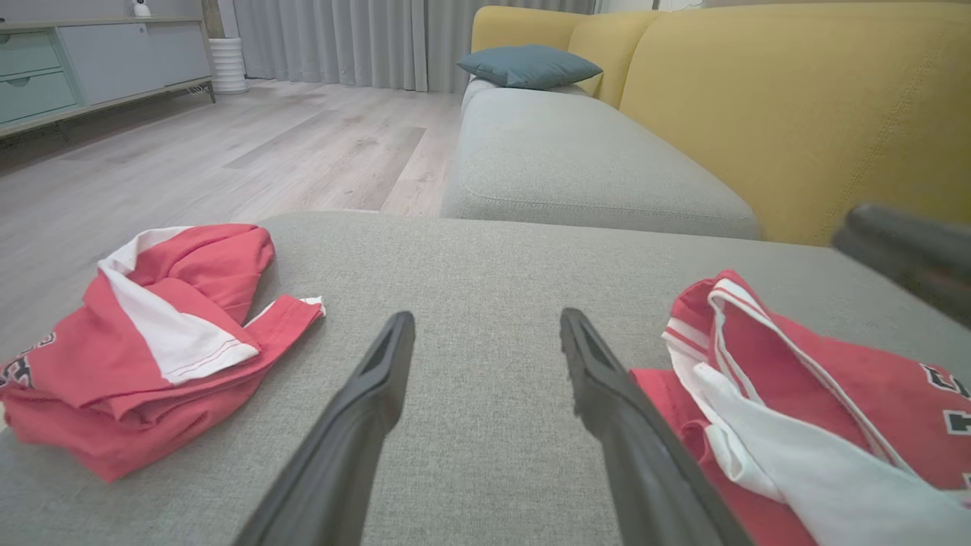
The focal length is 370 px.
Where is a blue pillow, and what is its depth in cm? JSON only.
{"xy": [526, 66], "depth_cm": 151.7}
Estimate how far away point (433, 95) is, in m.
3.229
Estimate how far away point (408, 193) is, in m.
1.432
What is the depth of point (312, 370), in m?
0.236
